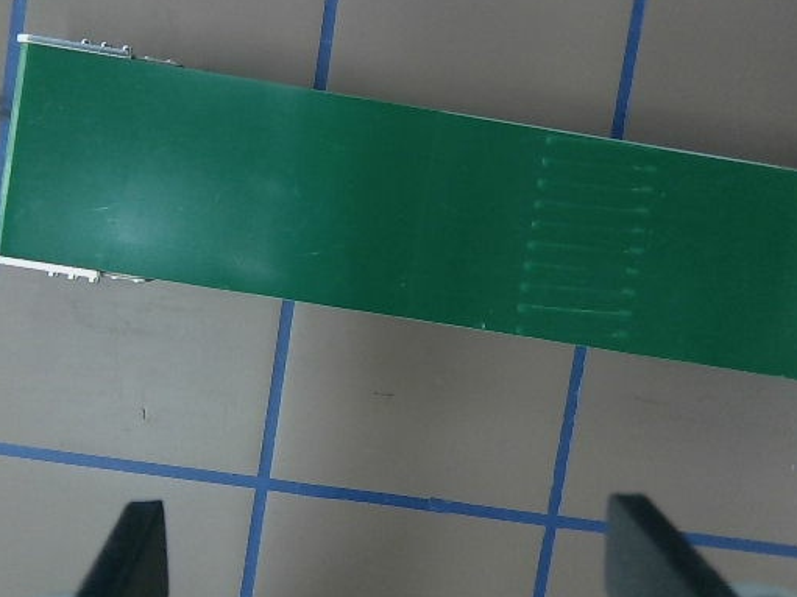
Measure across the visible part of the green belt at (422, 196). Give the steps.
Physical size ≈ 14.6 cm
Edge pixels: (404, 315), (436, 111)
Apparent size = √((436 − 404)² + (315 − 111)²) = 206 px
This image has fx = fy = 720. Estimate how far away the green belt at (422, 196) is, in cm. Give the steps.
Distance from the camera = focal length × physical size / apparent size = 720 × 14.6 / 206 = 51.0 cm
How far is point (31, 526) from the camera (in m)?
0.594
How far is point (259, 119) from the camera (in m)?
0.508
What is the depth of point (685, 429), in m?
0.597
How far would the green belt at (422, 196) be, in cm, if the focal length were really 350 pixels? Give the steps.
Distance from the camera = focal length × physical size / apparent size = 350 × 14.6 / 206 = 24.8 cm
